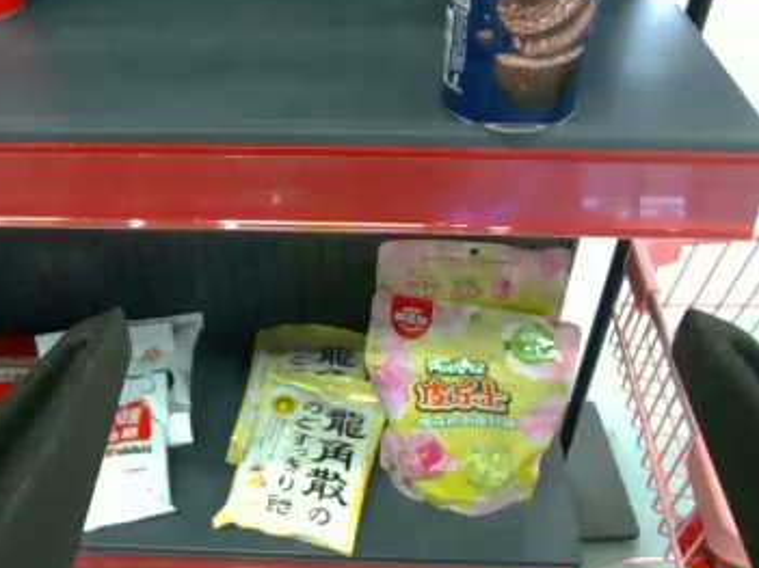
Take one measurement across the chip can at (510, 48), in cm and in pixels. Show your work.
Actual span ≈ 6.0 cm
Opposite edges: (446, 45), (582, 52)
Span in pixels = √((582 − 446)² + (52 − 45)²) = 136 px
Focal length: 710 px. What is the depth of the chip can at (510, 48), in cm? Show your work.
Distance = focal length × actual span ÷ span in pixels = 710 × 6.0 ÷ 136 = 31.3 cm
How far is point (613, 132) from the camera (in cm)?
32.7
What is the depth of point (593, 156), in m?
0.33
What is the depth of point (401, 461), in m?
0.66
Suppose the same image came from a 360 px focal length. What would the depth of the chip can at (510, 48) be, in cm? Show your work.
Distance = focal length × actual span ÷ span in pixels = 360 × 6.0 ÷ 136 = 15.9 cm
